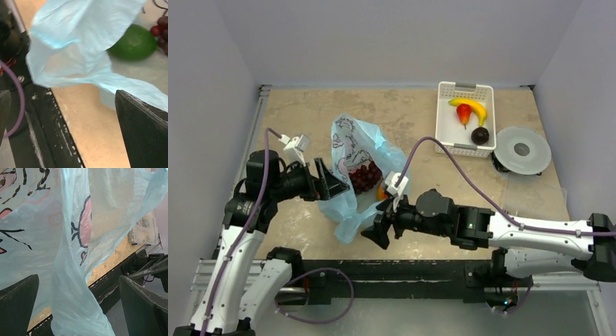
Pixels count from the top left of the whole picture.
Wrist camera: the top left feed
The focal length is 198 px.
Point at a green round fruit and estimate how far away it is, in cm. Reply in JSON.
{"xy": [134, 43], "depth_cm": 33.8}
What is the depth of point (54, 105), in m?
0.378
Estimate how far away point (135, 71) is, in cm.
36.3
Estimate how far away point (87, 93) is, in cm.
37.2
